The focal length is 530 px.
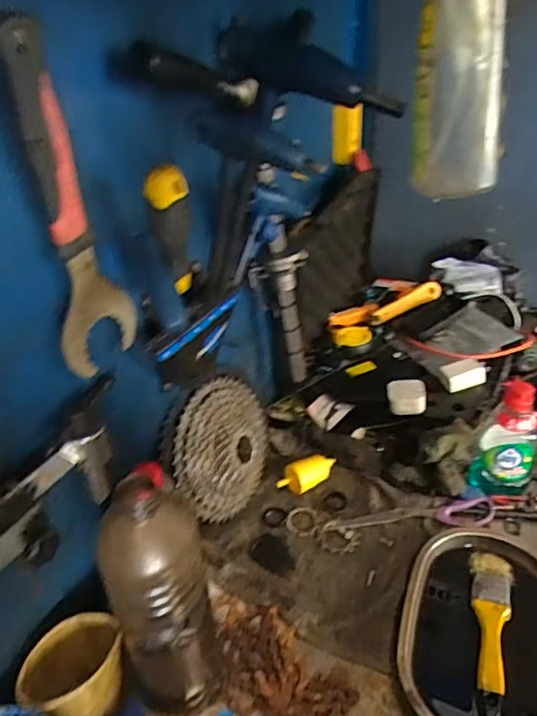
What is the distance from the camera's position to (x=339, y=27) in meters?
0.742

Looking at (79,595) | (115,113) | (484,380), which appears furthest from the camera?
(484,380)

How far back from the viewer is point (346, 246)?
0.884 m

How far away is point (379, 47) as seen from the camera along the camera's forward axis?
818mm

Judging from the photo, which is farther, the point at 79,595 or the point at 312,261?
the point at 312,261

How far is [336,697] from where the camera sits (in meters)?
0.487

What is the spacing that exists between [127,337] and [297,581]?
32.9cm

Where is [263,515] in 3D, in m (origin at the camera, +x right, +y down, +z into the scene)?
(-0.005, 0.199, 0.673)

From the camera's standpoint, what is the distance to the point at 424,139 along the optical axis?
37.3 centimetres

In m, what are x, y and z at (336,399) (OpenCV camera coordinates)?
(0.101, 0.061, 0.775)

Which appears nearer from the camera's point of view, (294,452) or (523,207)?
(294,452)

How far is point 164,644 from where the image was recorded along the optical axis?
41.9 cm

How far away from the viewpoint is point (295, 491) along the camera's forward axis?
68.3 cm

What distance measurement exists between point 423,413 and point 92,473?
44.0cm

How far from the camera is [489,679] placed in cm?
48.5

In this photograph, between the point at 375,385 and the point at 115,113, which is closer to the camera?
the point at 115,113

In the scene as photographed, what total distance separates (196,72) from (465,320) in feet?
1.951

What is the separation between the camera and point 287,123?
78.5 cm

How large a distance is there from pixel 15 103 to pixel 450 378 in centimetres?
59.5

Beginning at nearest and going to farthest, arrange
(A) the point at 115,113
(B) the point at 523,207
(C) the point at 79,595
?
1. (A) the point at 115,113
2. (C) the point at 79,595
3. (B) the point at 523,207

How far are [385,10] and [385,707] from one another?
83.2cm

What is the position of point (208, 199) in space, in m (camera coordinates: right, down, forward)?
(-0.052, -0.139, 0.461)

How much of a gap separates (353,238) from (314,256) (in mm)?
174
